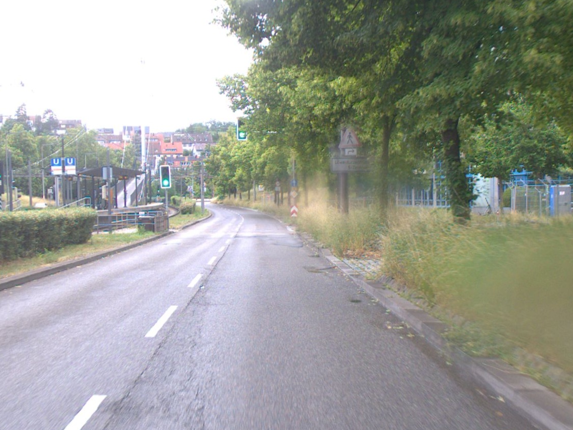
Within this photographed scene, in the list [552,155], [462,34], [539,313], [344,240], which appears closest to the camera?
[539,313]

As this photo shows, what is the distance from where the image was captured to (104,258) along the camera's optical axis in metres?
23.9

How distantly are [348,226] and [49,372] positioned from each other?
18.6 metres

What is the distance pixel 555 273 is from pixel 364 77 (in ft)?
40.2

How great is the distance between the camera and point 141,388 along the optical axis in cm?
694

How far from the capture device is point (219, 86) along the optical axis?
36.3m

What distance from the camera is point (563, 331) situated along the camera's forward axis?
682 centimetres

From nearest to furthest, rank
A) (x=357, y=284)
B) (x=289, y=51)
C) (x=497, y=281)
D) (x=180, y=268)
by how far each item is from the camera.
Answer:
(x=497, y=281)
(x=289, y=51)
(x=357, y=284)
(x=180, y=268)

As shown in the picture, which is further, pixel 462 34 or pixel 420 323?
pixel 462 34

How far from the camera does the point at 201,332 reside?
10179 millimetres

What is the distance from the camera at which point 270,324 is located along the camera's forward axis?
10806mm

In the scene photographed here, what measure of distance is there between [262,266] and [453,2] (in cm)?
977

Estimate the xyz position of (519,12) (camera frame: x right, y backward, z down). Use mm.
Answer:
(3243, -11510, -2689)

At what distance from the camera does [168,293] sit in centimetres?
1452

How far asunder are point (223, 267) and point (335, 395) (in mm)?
13785

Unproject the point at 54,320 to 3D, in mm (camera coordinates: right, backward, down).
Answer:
(-3145, -11186, 1371)

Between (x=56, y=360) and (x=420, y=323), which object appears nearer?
(x=56, y=360)

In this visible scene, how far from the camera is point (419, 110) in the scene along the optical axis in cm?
1500

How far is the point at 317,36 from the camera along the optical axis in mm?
14254

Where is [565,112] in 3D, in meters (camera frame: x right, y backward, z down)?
(5.29, -15.70, -1.85)

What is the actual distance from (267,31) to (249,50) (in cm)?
56

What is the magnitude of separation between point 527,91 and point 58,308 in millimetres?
8736

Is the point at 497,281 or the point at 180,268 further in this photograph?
the point at 180,268
